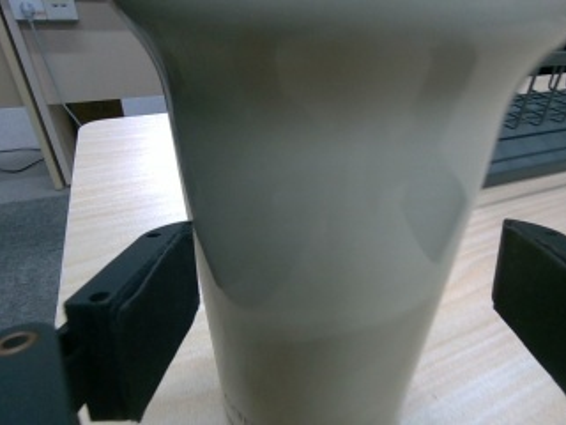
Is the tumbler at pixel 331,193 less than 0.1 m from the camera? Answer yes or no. yes
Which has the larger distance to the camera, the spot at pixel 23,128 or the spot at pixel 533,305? the spot at pixel 23,128
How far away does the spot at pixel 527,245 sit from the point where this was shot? ~0.079 m
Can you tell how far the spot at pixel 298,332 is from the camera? ~0.098 m
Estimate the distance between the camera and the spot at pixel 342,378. ~0.108 m
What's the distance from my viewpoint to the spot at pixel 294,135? ~0.068 m
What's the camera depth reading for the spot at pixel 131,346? ~0.070 m
